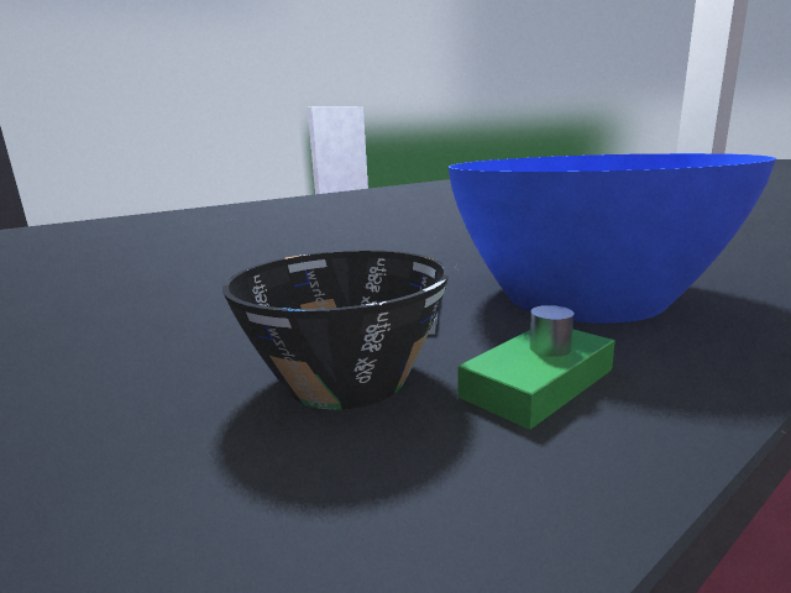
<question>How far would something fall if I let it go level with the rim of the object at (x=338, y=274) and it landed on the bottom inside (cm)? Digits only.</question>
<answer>4.5</answer>
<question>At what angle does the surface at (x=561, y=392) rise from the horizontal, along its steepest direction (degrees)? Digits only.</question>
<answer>90</answer>
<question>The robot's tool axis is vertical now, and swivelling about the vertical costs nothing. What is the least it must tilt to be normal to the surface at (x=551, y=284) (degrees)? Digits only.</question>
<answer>60</answer>
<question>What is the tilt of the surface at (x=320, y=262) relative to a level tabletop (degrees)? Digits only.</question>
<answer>75</answer>
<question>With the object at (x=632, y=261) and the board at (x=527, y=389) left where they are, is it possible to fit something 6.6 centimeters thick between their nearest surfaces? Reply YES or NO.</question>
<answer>NO</answer>
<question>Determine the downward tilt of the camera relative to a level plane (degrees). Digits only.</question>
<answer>18</answer>
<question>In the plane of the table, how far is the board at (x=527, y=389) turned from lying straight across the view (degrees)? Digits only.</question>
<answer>42</answer>
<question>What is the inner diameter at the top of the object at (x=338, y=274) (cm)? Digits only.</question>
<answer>9.0</answer>
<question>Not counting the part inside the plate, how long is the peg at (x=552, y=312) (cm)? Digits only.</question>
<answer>1.7</answer>
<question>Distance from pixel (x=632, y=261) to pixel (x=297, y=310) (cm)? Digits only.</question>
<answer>16.8</answer>
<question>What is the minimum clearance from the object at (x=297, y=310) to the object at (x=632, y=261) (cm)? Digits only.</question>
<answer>5.1</answer>
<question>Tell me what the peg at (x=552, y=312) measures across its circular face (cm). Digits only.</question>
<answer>1.7</answer>
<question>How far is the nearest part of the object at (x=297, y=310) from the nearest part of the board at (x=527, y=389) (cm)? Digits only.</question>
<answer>1.7</answer>
